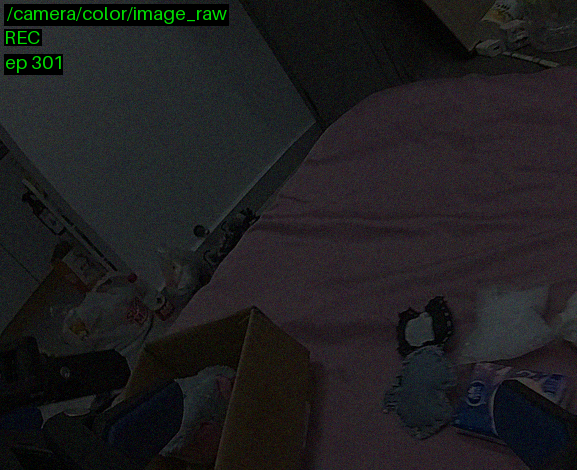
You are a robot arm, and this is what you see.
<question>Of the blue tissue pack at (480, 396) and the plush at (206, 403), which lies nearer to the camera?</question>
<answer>blue tissue pack</answer>
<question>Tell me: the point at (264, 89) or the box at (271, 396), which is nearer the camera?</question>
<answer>box at (271, 396)</answer>
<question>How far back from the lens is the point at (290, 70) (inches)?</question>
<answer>70.1</answer>
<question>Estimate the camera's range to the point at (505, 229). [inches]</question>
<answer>16.6</answer>
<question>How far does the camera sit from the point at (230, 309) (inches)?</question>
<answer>23.2</answer>
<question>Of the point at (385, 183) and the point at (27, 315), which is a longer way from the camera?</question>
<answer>point at (27, 315)</answer>
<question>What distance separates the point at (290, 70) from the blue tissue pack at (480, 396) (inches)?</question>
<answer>65.4</answer>
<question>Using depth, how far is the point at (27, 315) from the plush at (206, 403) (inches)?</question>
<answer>94.1</answer>
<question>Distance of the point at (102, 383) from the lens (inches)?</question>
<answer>8.2</answer>
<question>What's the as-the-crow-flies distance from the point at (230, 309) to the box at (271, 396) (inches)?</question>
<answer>9.3</answer>
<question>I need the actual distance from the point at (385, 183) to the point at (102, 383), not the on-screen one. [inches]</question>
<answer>17.7</answer>
